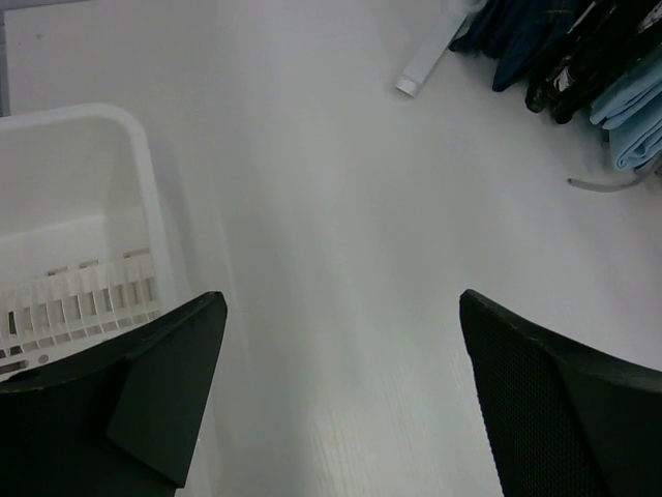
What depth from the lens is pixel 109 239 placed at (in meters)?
0.43

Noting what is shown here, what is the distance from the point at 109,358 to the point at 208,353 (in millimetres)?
49

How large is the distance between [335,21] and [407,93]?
0.485ft

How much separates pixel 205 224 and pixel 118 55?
0.26 m

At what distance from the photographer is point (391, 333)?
1.455 ft

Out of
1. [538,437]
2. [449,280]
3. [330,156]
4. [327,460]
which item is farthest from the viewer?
[330,156]

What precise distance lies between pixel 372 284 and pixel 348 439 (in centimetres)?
16.4

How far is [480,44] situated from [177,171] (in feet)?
1.40

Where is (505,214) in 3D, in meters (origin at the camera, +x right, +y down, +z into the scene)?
(0.207, -0.042, 0.493)

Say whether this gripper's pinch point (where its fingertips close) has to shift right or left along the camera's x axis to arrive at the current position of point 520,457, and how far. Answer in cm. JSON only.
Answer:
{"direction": "right", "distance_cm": 4.5}

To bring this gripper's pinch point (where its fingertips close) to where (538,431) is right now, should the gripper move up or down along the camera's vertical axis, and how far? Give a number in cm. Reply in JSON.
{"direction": "down", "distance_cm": 2.1}

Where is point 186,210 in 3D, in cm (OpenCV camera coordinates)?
(-17.3, -4.4, 46.5)

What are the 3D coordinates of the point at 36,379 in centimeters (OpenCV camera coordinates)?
(-5.3, 2.3, 7.1)

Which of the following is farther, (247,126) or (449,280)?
(247,126)

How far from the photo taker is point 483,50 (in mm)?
541

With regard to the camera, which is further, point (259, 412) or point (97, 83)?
point (97, 83)

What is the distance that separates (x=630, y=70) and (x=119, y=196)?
21.79 inches

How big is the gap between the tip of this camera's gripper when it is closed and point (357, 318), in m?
0.30

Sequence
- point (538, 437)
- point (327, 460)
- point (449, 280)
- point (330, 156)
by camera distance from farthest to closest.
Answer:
1. point (330, 156)
2. point (449, 280)
3. point (327, 460)
4. point (538, 437)

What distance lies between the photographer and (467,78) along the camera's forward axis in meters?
0.55

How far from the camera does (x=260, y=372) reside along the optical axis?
0.42 metres

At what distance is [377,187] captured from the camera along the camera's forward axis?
491 millimetres

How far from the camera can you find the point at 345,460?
15.93 inches

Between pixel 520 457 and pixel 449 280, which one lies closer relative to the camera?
pixel 520 457

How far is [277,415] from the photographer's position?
41.2 cm

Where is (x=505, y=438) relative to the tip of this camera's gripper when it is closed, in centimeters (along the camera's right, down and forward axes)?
(4.5, 3.2, -4.1)

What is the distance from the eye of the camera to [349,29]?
554 mm
